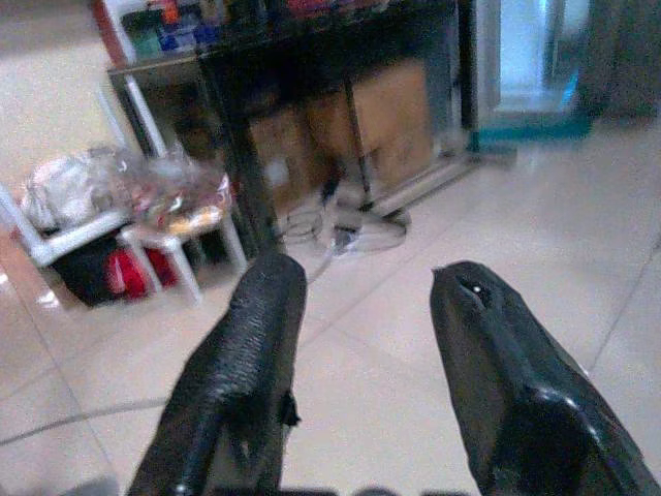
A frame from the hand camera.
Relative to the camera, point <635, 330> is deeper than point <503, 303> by 85.8 cm.
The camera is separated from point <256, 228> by 134.0 cm.
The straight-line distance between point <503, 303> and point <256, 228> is 129.9 cm.
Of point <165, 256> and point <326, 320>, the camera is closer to point <326, 320>.
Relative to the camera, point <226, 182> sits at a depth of 127.0 cm.
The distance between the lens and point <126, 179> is 119.6 cm.
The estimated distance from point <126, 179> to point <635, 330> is 134.4 cm.
